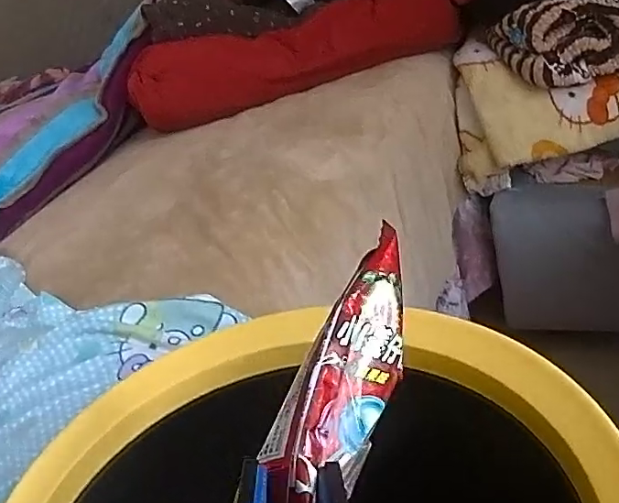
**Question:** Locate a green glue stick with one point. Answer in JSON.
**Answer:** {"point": null}

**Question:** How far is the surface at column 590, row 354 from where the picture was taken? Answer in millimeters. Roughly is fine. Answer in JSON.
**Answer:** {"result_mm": 727}

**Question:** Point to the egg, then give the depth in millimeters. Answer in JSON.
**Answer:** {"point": null, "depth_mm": null}

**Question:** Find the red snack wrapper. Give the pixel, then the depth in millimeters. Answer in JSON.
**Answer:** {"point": [364, 361], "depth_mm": 131}

